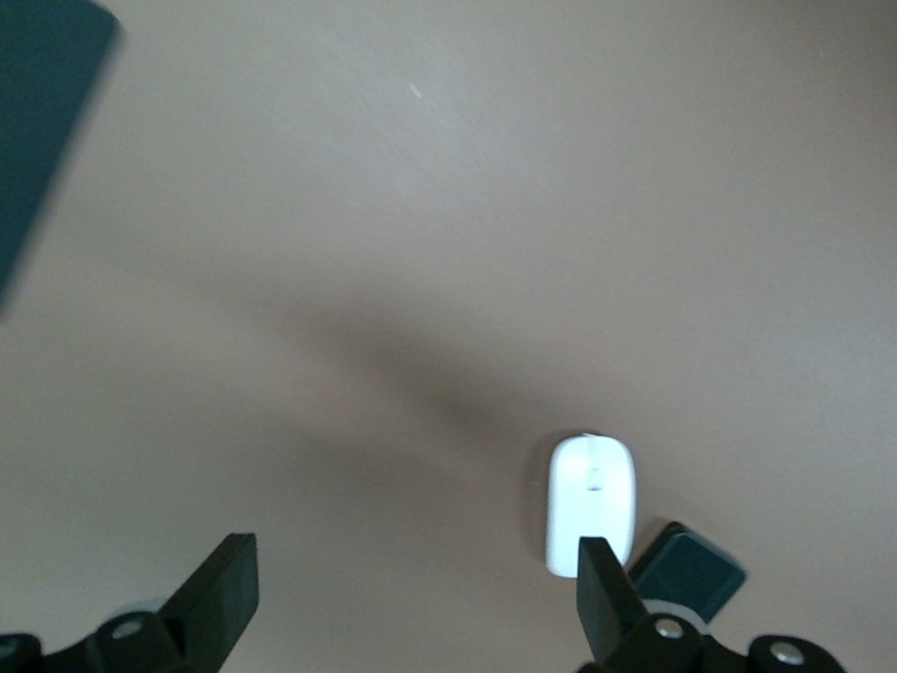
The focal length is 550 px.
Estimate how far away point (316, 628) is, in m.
0.416
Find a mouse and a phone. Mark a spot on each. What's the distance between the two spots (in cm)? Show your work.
Mouse: pixel (592, 502), depth ~ 37.7 cm
Phone: pixel (688, 569), depth ~ 40.4 cm
Offset across the image ~ 9.9 cm
Depth offset = 40.4 - 37.7 = 2.7 cm
Straight-line distance = sqrt(offset across the image**2 + depth offset**2) = sqrt(9.9**2 + 2.7**2) = 10.3 cm
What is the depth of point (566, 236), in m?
0.356
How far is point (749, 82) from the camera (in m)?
0.340
